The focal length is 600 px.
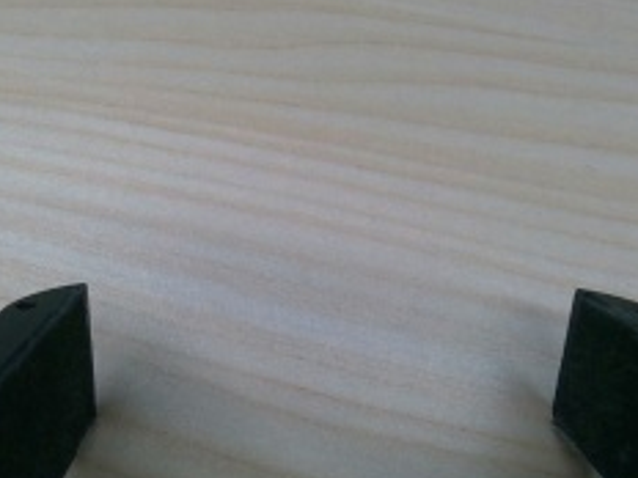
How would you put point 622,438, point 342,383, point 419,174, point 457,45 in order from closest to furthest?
point 622,438 < point 342,383 < point 419,174 < point 457,45

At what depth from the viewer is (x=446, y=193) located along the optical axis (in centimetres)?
12.8

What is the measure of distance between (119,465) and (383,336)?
0.05 metres

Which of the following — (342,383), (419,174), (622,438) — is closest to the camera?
(622,438)

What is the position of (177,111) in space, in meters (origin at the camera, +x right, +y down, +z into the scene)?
(-0.032, -0.029, 0.135)

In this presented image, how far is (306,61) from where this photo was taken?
0.15m

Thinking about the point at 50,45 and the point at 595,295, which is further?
the point at 50,45

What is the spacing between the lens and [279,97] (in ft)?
0.46

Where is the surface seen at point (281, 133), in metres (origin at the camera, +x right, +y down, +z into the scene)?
(-0.009, -0.023, 0.133)

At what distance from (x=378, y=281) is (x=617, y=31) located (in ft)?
0.32

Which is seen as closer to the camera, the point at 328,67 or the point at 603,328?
the point at 603,328

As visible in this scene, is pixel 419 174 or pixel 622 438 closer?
pixel 622 438

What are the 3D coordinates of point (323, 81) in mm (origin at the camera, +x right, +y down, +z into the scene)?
(1, -37, 143)

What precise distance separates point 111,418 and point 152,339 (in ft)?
0.05

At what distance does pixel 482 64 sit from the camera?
150mm

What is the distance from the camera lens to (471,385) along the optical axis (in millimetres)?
105

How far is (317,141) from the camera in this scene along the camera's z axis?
13.3cm

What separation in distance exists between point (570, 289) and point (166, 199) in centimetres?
8.1

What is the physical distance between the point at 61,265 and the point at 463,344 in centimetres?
7.7

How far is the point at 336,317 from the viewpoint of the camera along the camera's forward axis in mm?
110

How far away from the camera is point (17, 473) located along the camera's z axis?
63 millimetres

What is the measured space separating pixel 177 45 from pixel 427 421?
0.344ft

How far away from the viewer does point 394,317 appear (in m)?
0.11
